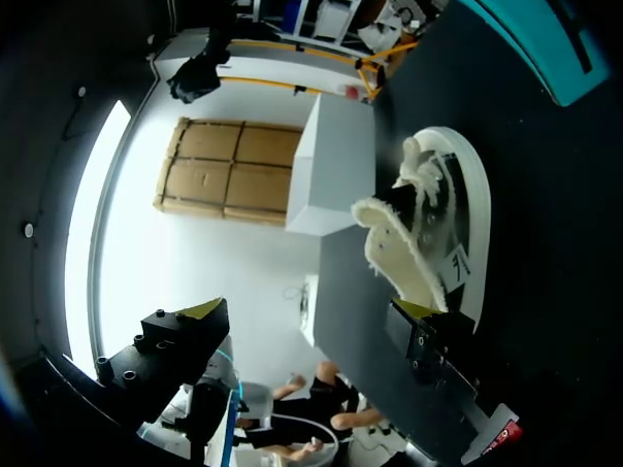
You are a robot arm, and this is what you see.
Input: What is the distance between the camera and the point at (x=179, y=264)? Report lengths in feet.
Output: 4.7 ft
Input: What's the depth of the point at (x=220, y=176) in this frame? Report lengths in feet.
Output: 4.9 ft
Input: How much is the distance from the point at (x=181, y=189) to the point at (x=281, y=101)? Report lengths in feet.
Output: 3.8 ft
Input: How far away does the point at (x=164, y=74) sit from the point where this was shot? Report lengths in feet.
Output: 4.9 ft
